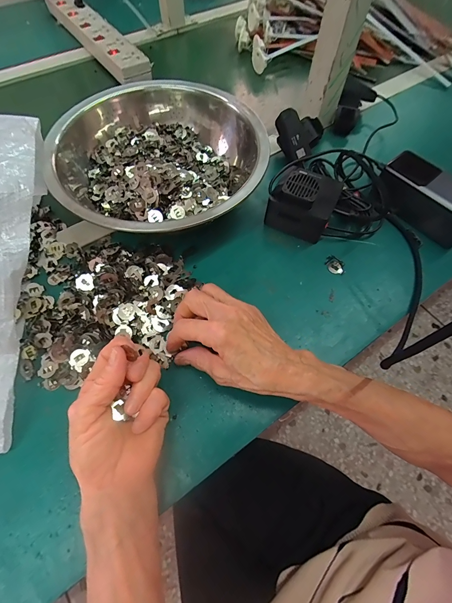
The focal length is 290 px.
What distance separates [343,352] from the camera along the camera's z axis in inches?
12.20

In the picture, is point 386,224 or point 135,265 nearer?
point 135,265

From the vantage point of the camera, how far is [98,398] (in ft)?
0.70

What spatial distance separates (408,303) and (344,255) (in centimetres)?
9.3

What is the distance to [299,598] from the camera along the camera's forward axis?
0.960 ft

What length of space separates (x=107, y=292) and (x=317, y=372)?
0.23 m

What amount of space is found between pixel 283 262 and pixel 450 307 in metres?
1.22

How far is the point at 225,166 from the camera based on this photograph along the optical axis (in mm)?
406

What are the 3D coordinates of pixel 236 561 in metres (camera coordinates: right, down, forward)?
(0.013, 0.319, 0.352)

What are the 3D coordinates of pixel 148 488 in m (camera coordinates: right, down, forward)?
(-0.060, 0.146, 0.224)

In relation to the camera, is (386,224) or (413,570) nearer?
(413,570)

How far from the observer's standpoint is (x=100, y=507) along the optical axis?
205 millimetres

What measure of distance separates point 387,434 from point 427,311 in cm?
115.4

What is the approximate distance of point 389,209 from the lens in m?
0.40

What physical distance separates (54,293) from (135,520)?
0.25m

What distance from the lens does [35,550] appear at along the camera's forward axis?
0.753 feet

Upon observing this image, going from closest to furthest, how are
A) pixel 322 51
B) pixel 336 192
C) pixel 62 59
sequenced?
1. pixel 336 192
2. pixel 322 51
3. pixel 62 59

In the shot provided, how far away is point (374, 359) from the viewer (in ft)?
3.61

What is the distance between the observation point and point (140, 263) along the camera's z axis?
33.7 centimetres

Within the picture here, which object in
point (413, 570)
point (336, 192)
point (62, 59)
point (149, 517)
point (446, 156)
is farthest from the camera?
point (62, 59)

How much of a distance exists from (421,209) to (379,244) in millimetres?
68

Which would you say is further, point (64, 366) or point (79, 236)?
point (79, 236)

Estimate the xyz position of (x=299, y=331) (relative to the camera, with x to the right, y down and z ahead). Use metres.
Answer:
(0.082, 0.033, 0.319)
